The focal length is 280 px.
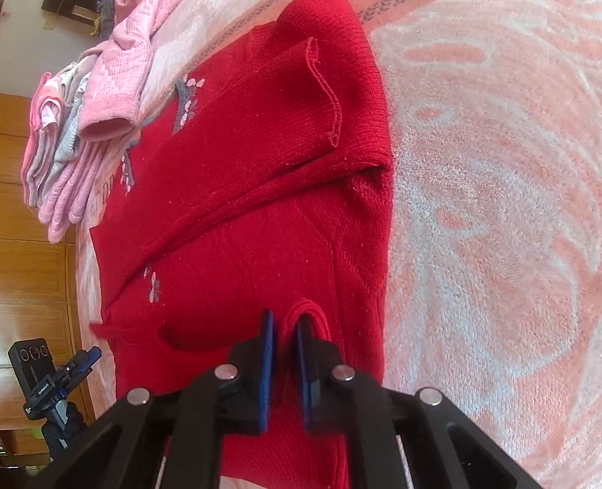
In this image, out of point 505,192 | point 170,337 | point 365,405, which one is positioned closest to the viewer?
point 365,405

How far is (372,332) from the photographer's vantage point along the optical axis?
0.404 feet

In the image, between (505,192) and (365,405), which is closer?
(365,405)

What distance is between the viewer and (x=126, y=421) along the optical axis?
5.3 cm

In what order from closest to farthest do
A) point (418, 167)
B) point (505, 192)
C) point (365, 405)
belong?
point (365, 405) < point (505, 192) < point (418, 167)

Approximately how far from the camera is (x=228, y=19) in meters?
0.233

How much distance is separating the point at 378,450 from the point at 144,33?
2.032 feet

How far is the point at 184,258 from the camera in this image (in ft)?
0.717

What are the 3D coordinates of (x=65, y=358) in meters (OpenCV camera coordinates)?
(-1.412, 0.685, 1.151)

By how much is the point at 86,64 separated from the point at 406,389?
698mm

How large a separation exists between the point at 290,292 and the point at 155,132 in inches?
10.53

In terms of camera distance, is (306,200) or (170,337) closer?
(306,200)

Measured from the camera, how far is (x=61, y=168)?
1.395ft

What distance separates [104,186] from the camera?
427mm

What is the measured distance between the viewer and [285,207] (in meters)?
0.162

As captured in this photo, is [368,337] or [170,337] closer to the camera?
[368,337]

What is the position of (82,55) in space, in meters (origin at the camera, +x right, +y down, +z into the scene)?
(-0.490, -0.442, 0.386)

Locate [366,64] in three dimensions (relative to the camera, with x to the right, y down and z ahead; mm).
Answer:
(36, -95, 125)

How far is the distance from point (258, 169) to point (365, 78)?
81 mm

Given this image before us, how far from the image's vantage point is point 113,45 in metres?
0.333

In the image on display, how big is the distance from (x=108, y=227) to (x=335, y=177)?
367 mm

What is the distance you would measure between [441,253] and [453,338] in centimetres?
3.8

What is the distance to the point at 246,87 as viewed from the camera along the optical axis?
0.171 meters
